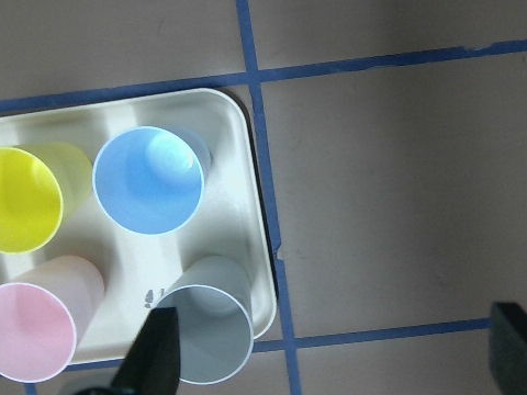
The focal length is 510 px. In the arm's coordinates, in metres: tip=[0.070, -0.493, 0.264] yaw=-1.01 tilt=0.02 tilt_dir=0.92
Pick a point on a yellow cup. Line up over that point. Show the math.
Yellow cup: at (17, 192)
Going straight down, the gripper lands at: (311, 170)
Gap right in the picture ≈ -0.233 m
Gap up in the picture ≈ -0.007 m
Picture right, in the arm's axes = (cos(yaw), sin(yaw)) = (cos(-1.01), sin(-1.01)) = (0.532, -0.847)
Picture up, in the arm's axes = (-sin(yaw), cos(yaw)) = (0.847, 0.532)
Move = gap right · picture right + gap up · picture up = -0.233 · (0.532, -0.847) + (-0.007) · (0.847, 0.532) = (-0.130, 0.194) m
Target = tip + move = (0.070, -0.493) + (-0.130, 0.194) = (-0.060, -0.299) m
Length of the move = √((-0.130)² + 0.194²) = 0.234 m
Already lined up (within 0.02 m)? 0.234 ≥ 0.02, so no
